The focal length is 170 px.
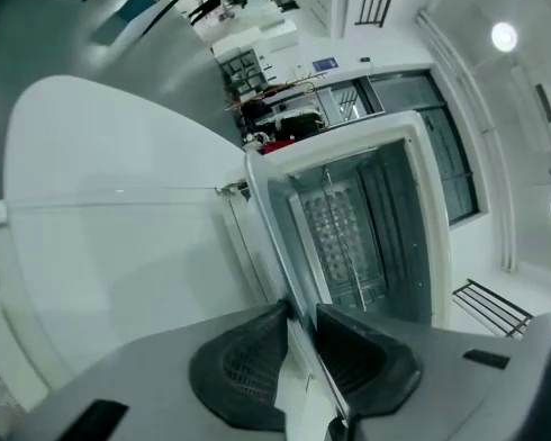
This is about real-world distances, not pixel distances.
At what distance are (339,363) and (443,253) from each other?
0.19 metres

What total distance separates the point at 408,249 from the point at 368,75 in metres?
4.00

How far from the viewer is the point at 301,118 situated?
2.53 metres

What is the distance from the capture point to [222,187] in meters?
0.19

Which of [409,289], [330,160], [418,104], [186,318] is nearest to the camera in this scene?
[186,318]

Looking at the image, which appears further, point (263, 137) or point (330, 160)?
point (263, 137)

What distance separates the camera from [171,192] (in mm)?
145

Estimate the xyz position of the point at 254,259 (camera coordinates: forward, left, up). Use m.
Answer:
(0.207, 0.026, -0.048)

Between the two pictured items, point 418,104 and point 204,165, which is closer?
point 204,165

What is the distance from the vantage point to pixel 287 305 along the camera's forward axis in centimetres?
10.3

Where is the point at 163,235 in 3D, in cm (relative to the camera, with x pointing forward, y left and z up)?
(12.6, 9.0, -1.2)

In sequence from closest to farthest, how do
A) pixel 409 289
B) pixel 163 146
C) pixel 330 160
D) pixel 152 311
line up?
pixel 152 311 < pixel 163 146 < pixel 330 160 < pixel 409 289

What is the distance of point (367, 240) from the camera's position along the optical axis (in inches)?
14.76

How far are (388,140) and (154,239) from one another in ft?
0.81

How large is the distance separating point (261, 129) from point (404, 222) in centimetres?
327.9

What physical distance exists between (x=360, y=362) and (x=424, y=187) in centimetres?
19.1

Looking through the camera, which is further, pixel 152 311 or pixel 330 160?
pixel 330 160

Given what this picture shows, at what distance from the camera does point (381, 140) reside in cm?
15.9

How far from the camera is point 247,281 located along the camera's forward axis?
195 millimetres

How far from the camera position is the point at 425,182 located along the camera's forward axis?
148 millimetres

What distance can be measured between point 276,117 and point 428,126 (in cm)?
305.0

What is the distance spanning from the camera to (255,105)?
2.83 metres

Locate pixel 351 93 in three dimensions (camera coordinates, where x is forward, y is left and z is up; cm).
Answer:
(266.3, -139.9, 249.1)
